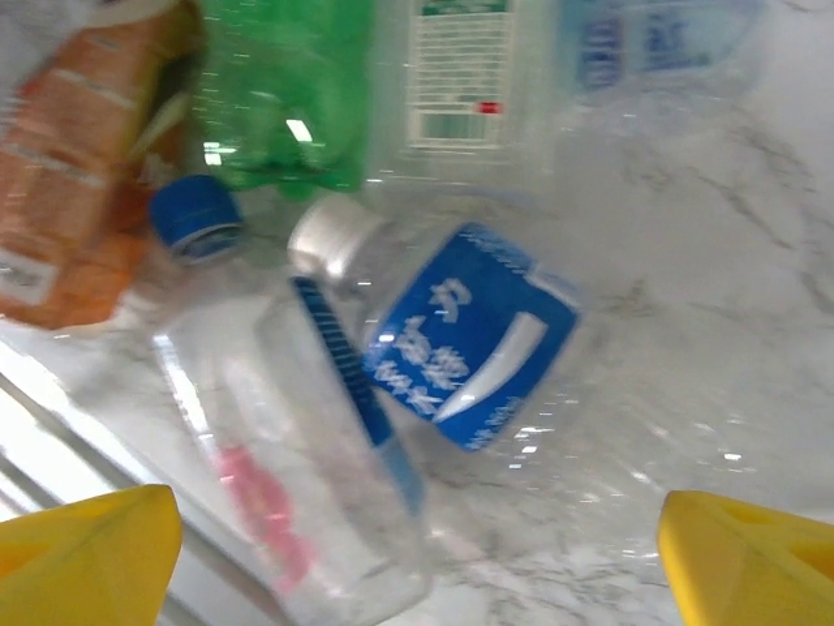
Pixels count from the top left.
Q1. in gripper frame, up/down to the green soda bottle? [inches] Tell me briefly.
A1. You need 3 inches up.

Q2. Along the approach vector, what's the offset from the TCP to the green soda bottle? [inches] Tell me briefly.
A2. 4 inches.

Q3. Could you work out how far sideways the hand must move to line up with the green soda bottle? [inches] Tell me briefly.
A3. 2 inches left or so.

